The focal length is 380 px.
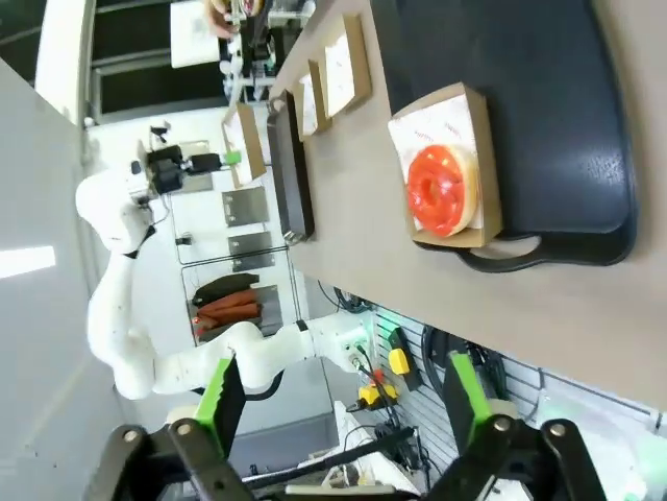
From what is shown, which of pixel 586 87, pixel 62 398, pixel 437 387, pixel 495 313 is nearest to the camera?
pixel 586 87

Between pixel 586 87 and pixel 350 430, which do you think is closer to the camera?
pixel 586 87

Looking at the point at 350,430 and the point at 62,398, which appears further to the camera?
the point at 62,398

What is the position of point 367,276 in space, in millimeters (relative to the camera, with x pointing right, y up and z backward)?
(57, -29, -661)

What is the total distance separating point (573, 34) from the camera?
204mm

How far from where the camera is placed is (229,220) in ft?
14.248

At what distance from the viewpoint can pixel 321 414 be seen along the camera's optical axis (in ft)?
16.021

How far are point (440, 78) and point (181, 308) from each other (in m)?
4.380

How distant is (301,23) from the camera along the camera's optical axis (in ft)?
9.389

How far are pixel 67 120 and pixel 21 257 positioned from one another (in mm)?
1917

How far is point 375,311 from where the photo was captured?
101.2 cm

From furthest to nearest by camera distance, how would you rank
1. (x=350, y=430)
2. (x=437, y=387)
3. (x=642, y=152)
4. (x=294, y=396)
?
(x=294, y=396)
(x=350, y=430)
(x=437, y=387)
(x=642, y=152)

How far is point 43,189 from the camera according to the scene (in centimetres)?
263.3

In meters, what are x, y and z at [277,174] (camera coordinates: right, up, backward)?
(-0.171, 0.253, -1.111)

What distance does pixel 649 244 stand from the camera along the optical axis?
191mm

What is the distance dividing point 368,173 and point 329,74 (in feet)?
0.677

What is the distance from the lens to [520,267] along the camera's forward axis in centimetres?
27.8

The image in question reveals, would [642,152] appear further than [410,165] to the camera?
No

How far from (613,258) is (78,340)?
3.862m

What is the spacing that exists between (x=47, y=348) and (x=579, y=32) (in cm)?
334.9

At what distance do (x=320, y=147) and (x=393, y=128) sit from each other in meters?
0.392

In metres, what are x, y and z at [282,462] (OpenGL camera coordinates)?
(-0.734, -2.882, -4.802)

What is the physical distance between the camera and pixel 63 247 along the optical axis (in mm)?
2968
